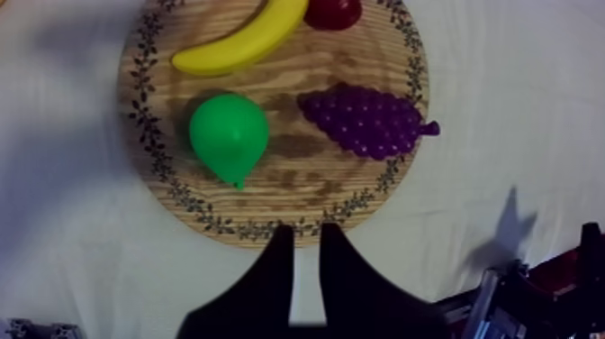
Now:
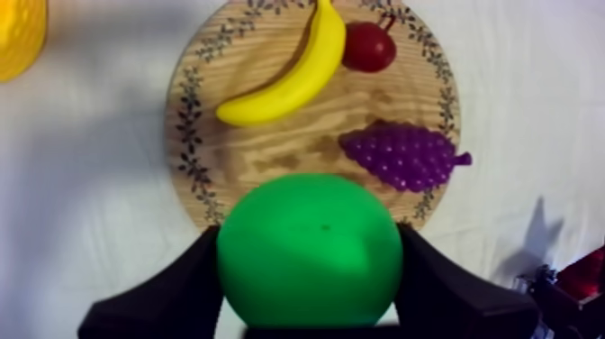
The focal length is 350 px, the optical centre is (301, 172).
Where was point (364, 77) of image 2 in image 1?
[327, 37]
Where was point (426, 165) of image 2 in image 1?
[389, 129]
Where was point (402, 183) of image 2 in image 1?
[363, 148]
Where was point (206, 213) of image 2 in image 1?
[153, 165]
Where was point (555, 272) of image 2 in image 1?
[527, 267]
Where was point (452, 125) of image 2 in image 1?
[420, 96]
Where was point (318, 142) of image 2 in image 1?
[275, 100]
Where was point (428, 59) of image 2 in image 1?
[397, 26]
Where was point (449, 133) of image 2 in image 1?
[417, 104]
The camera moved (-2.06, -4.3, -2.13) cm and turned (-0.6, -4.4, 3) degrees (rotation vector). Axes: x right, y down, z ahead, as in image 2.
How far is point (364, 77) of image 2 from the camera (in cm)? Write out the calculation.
In image 1: (327, 37)
Lens distortion: too large to triangulate
Depth by eye ≈ 35.9 cm
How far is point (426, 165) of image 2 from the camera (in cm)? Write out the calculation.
In image 1: (389, 129)
Lens distortion: small
Without the rotation = (389, 129) rotated by (0.6, 4.4, -3) degrees = (416, 119)
Disparity in y = 119 - 165 = -46 px
Pixels from centre = 119 - 172 = -53 px
Depth = (focal length · move down - pixels from centre · move ahead) / disparity = (350 · (-4.3) - (-53) · (-2.13)) / (-46) = (-1505 - 112.89) / (-46) = -1617.89 / (-46) = 35.2 cm
